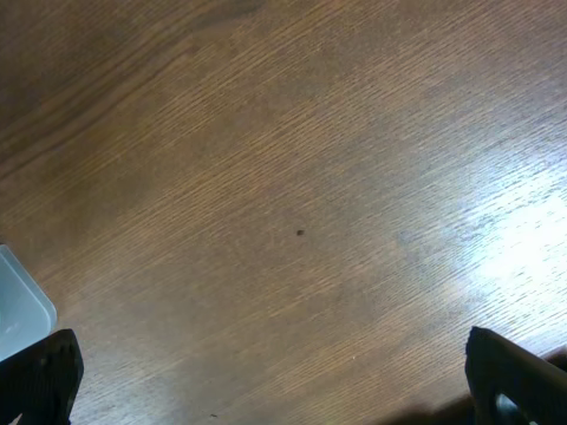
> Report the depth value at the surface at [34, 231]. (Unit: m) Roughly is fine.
~0.27 meters
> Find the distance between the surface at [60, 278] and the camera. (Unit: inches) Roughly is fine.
~11 inches
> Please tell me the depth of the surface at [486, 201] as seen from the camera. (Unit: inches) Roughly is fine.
~10 inches
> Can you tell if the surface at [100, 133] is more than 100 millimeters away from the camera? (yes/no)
Yes
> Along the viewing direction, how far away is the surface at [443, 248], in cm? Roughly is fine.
~27 centimeters
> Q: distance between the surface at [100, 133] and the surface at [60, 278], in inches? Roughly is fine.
~4 inches
